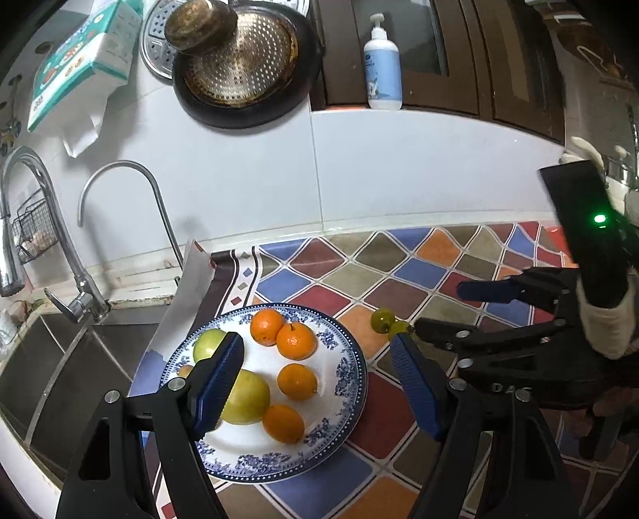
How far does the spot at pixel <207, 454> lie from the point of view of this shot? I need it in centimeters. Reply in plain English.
Seen from the camera, the spot at pixel <207, 454> lies at a depth of 14.9 centimeters.

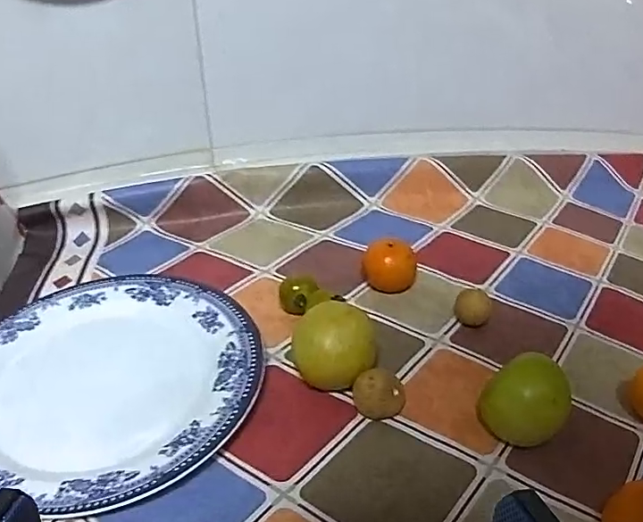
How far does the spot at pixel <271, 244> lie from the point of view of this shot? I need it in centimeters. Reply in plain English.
Seen from the camera, the spot at pixel <271, 244> lies at a depth of 47.8 centimeters.

